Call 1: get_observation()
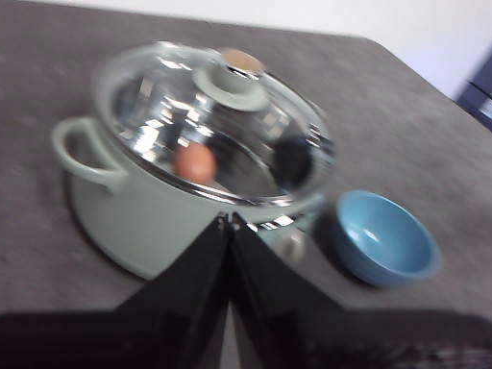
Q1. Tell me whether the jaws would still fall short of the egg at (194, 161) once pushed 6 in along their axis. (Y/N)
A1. Y.

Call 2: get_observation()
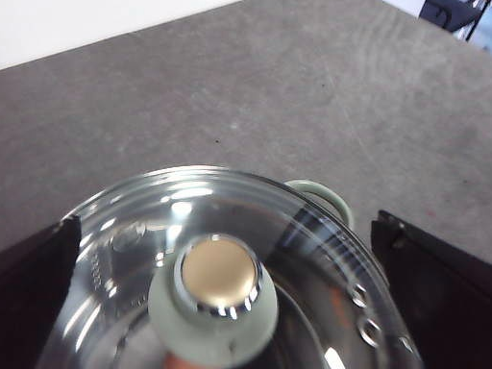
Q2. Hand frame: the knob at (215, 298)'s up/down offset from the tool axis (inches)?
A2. down 3.1

